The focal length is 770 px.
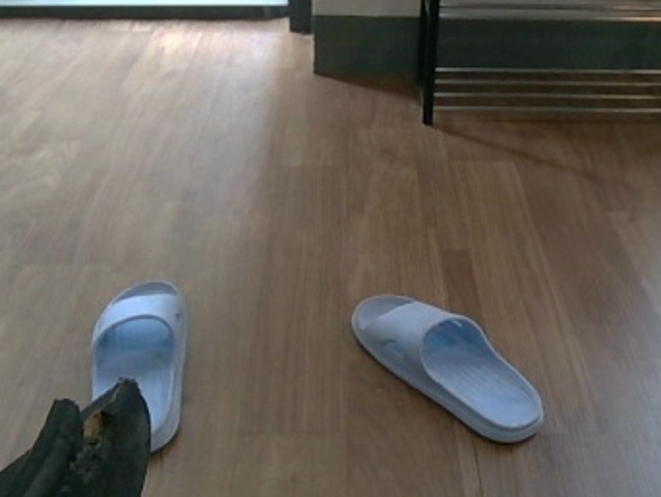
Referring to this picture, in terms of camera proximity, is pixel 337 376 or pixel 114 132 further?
pixel 114 132

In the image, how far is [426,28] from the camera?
1.35 metres

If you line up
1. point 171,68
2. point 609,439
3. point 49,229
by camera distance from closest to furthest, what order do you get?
point 609,439 → point 49,229 → point 171,68

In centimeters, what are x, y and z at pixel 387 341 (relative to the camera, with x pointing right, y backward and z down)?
(6.0, -80.4, 9.7)

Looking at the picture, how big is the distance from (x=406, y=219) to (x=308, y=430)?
0.40 m

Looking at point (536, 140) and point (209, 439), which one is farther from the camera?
point (536, 140)

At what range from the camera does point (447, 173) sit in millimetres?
1174

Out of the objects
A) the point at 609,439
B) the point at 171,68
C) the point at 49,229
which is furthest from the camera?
the point at 171,68

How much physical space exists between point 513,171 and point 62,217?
66.1cm

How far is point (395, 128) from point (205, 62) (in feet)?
1.65

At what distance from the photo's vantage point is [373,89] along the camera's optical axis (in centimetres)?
145.6

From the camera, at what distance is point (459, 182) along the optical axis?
3.769 ft

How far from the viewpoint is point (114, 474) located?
3.56 inches

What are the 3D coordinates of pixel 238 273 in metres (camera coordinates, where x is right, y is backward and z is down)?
(-0.112, -0.965, 0.031)

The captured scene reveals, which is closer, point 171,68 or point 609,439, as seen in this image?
point 609,439

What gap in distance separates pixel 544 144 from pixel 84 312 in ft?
2.49

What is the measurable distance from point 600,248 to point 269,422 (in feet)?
1.63

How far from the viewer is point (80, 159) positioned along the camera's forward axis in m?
1.25

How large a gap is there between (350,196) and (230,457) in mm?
498

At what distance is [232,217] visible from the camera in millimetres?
1084

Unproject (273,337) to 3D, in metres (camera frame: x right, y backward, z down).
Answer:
(-0.062, -0.860, 0.098)

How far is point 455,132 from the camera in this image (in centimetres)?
129.2

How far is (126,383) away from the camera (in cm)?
9.9
